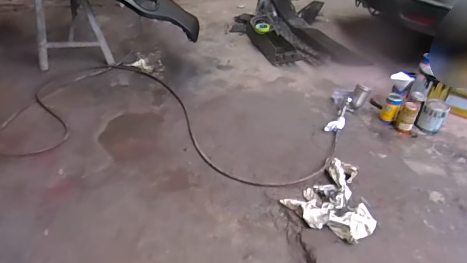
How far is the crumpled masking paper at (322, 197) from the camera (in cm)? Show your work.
Opposite edges: (326, 168), (374, 230)
Actual size ≈ 27.8 cm
Size in the image = √((374 - 326)² + (230 - 168)²) = 78 px
Focal length ≈ 340 px
Distance = focal length × actual size / size in the image = 340 × 27.8 / 78 = 121.2 cm
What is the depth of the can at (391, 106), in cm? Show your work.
Opposite edges: (397, 94), (384, 121)
Actual size ≈ 14.6 cm
Size in the image = √((397 - 384)² + (121 - 94)²) = 30 px
Distance = focal length × actual size / size in the image = 340 × 14.6 / 30 = 165.5 cm
